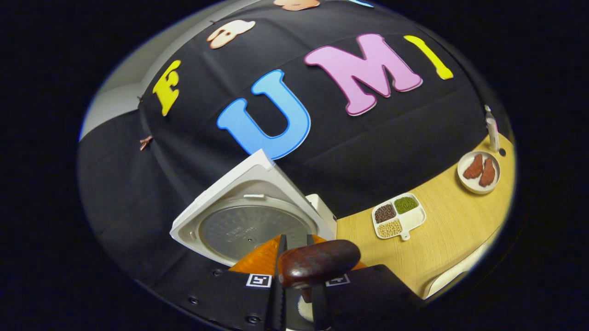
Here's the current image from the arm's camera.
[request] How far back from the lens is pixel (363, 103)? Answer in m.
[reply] 0.398 metres.
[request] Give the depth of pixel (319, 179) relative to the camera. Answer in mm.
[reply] 545 millimetres.
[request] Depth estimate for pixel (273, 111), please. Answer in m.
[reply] 0.465 metres.
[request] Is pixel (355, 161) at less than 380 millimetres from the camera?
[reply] No.
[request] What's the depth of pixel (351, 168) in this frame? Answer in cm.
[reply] 50.4 centimetres.
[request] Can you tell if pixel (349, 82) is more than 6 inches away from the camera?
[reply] Yes.
